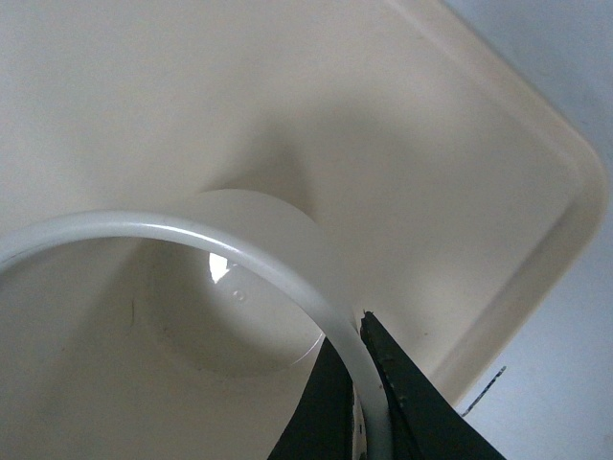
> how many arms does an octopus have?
an octopus has eight arms.
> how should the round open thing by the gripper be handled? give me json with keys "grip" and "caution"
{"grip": "pinch the rim or wall gently", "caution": "keep it upright and don't squeeze too hard"}
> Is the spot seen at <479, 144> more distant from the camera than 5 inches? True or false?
true
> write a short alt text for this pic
close-up of a white cup, black gripper and beige tray
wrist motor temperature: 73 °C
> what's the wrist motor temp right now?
the wrist motor is at 73 °c.
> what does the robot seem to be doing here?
it seems to be picking up a white cup from a pale tray or setting it down there.
